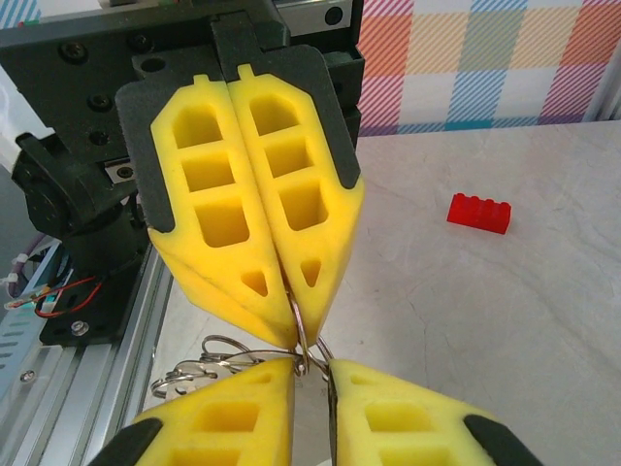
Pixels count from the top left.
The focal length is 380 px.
1. Is the red block located at the right of the gripper, in this picture?
A: No
B: Yes
B: Yes
2. By how much should the gripper move forward to bring its tips level with the red block?
A: 318 mm
B: 585 mm
A: 318 mm
